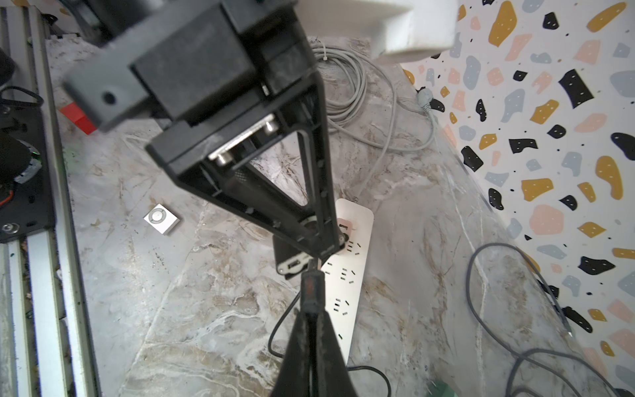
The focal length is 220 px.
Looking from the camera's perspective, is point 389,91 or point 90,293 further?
point 389,91

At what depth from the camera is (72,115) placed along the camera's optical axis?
333mm

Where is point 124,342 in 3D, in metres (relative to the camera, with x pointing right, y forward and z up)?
(-0.238, 0.281, -0.172)

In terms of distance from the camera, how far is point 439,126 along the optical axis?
55.1 cm

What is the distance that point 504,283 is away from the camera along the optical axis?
0.432 meters

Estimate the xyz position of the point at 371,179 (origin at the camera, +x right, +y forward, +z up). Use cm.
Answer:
(11.7, 44.6, 3.4)

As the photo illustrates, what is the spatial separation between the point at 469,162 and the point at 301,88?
1.958 feet

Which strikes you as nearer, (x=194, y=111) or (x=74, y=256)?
(x=194, y=111)

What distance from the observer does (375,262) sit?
38.8 cm

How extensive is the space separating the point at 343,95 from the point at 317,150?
459 mm

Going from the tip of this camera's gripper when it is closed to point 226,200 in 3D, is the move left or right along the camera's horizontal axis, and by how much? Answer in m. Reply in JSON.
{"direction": "left", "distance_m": 0.036}

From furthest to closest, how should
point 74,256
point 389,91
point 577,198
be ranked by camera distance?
point 389,91
point 577,198
point 74,256

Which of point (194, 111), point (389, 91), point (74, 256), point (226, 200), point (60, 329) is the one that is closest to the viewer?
point (194, 111)

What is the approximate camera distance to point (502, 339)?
1.285ft

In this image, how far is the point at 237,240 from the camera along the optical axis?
0.351m

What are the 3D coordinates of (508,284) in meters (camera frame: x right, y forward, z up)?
(0.382, 0.433, -0.159)

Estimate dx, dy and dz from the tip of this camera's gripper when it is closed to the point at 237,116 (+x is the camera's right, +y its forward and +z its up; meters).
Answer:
(-0.026, -0.020, 0.076)

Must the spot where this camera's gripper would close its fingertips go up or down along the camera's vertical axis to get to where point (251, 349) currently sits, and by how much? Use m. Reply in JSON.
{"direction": "down", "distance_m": 0.146}

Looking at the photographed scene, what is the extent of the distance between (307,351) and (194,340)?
0.304m

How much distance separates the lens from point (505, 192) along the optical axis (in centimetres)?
48.5

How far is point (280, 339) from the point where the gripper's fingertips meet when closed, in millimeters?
267

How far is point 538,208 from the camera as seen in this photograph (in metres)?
0.442

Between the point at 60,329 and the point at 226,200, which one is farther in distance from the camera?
the point at 60,329

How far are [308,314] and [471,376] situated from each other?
1.428 feet

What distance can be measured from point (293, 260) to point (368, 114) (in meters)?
0.455

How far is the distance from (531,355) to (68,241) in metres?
0.757

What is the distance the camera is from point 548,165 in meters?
0.410
